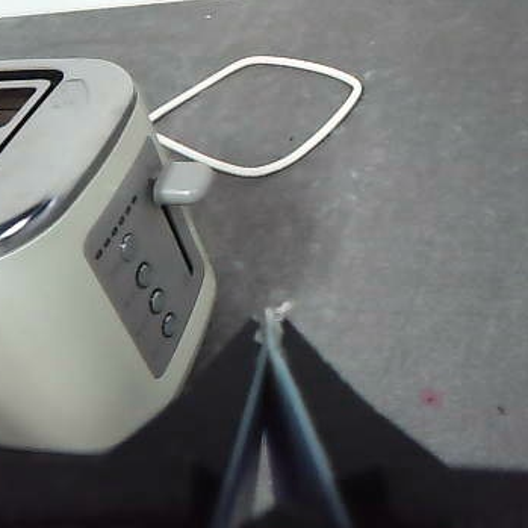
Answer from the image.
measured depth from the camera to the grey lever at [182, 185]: 34.8 cm
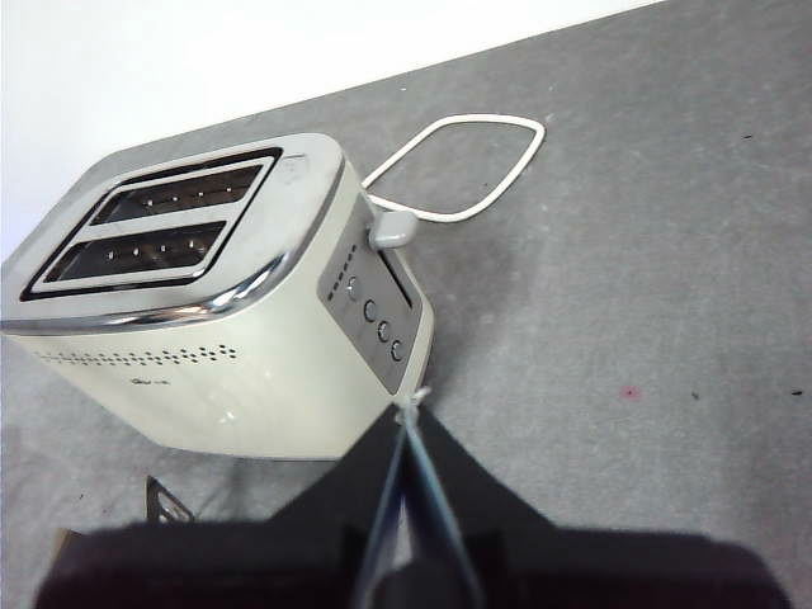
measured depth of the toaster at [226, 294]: 28.1 cm
